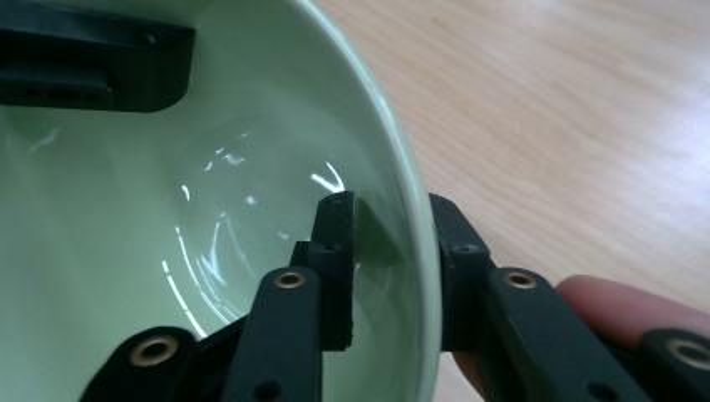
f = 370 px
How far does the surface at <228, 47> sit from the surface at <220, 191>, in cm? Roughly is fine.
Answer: 7 centimeters.
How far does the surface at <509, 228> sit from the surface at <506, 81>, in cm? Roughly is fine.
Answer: 13 centimeters.
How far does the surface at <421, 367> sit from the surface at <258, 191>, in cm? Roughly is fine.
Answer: 10 centimeters.
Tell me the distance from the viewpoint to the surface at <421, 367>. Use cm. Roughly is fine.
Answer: 7 centimeters.
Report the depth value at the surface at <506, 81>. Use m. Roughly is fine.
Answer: 0.27 meters.
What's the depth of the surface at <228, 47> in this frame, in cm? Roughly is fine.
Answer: 10 centimeters.
